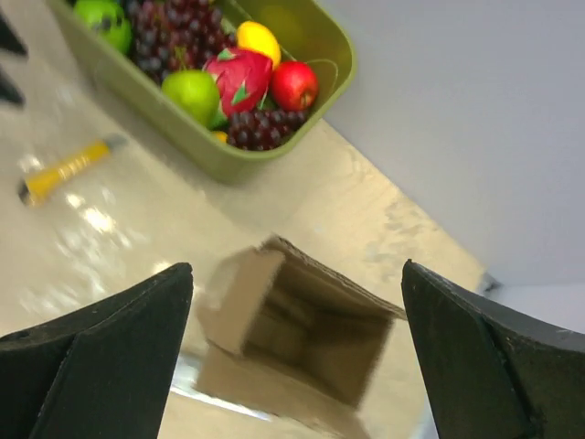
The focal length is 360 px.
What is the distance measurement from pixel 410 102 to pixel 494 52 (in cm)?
13.9

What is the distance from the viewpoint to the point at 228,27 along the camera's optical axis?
0.602 metres

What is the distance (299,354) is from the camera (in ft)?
1.771

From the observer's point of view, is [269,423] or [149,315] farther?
[269,423]

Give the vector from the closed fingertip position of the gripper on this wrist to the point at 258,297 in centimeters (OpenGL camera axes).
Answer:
(-3.4, -4.3, -15.2)

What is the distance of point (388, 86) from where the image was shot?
54.6 centimetres

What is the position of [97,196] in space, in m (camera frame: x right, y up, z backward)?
(-0.290, 0.041, -0.510)

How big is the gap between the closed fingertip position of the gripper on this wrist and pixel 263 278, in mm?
167

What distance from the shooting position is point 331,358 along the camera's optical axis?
0.454 m

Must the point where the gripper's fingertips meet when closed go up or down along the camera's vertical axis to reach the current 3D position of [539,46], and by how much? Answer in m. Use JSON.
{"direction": "up", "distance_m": 0.214}

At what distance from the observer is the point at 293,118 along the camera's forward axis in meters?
0.570

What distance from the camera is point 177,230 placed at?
539 mm

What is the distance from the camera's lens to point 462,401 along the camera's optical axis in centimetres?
9.5

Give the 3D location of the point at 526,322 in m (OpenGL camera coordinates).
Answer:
(0.058, -0.025, -0.091)

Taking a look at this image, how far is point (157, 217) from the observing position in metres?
0.533

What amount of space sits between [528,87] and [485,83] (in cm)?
4.9

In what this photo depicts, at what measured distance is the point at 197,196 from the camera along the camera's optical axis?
1.840ft

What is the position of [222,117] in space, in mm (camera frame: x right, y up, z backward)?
(-110, 153, -509)

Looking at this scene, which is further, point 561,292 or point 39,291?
point 561,292

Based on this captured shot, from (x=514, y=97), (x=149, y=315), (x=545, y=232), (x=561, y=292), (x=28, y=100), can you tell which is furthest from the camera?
(x=561, y=292)

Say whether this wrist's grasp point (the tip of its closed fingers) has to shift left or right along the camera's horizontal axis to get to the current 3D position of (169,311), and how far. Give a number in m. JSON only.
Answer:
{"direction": "left", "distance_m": 0.042}

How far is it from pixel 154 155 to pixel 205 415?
388 mm

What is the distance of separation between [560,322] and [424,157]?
355 mm

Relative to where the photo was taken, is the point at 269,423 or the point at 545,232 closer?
the point at 269,423

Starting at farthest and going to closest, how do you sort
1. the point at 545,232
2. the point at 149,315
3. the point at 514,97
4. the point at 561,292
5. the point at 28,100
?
1. the point at 561,292
2. the point at 545,232
3. the point at 28,100
4. the point at 514,97
5. the point at 149,315

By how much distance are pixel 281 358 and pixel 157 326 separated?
44.4cm

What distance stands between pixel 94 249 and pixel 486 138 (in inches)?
22.68
